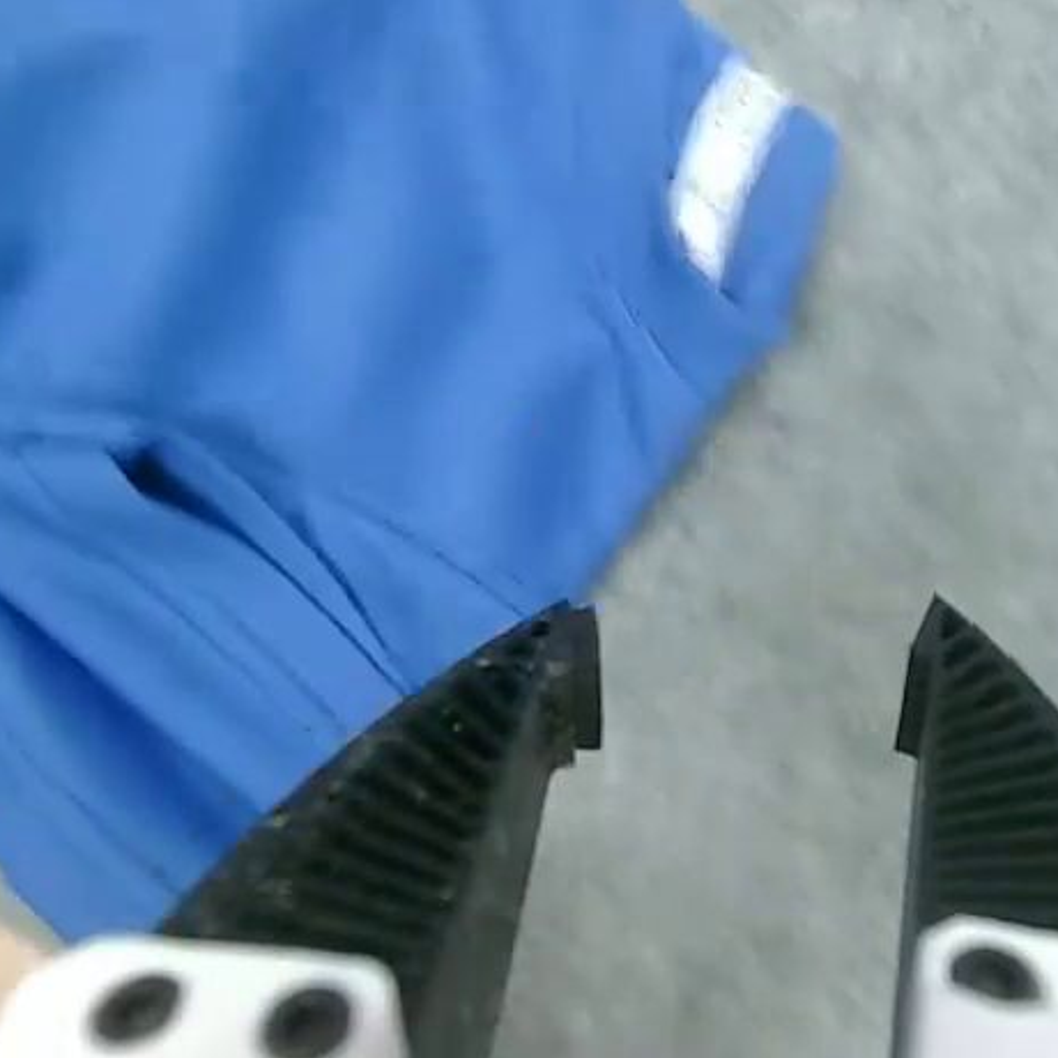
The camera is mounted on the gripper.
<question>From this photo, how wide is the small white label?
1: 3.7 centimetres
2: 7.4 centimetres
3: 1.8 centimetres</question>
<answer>3</answer>
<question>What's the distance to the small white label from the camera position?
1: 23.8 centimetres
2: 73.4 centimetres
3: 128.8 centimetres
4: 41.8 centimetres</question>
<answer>1</answer>
